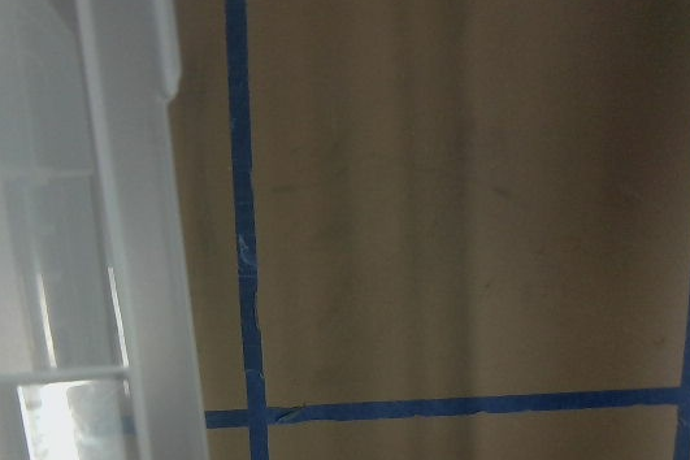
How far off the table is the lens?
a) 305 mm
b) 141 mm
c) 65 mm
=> a
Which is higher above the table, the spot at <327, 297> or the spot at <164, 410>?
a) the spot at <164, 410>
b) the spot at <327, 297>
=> a
